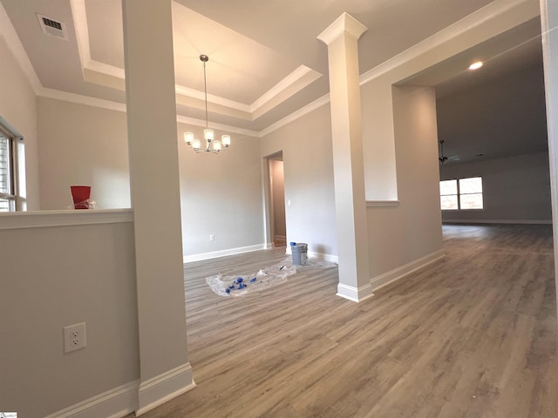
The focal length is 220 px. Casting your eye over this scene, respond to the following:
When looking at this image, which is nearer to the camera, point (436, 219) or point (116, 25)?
point (116, 25)

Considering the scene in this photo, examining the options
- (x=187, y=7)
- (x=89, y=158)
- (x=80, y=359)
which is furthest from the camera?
(x=89, y=158)

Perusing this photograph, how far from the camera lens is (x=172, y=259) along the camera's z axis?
122 centimetres

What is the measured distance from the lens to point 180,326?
4.05ft

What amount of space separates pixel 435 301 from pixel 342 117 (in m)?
2.10

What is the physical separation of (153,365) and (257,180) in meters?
4.49

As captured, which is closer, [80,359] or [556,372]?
[80,359]

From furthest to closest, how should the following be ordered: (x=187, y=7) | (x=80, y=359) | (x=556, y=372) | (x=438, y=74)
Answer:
(x=438, y=74) > (x=187, y=7) > (x=556, y=372) > (x=80, y=359)

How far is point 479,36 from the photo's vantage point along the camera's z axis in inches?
87.7

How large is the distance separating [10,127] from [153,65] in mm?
2455

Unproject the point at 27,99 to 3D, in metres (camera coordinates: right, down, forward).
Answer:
(-3.12, -1.36, 2.71)

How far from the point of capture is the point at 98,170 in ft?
11.5

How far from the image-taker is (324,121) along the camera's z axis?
399cm

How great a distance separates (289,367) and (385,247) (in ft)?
6.32

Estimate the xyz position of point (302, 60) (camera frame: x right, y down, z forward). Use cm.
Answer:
(29, -190, 278)

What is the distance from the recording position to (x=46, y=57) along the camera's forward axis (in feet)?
8.21

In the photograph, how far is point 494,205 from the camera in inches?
363

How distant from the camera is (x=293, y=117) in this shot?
4.57 metres

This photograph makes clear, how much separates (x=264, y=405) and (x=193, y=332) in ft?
3.15

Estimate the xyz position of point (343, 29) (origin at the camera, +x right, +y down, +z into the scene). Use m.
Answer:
(0.67, -1.85, 2.24)

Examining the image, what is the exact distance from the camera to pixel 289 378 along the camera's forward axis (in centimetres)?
127

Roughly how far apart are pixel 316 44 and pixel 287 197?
292cm

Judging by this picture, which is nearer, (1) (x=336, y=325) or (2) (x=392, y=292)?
(1) (x=336, y=325)
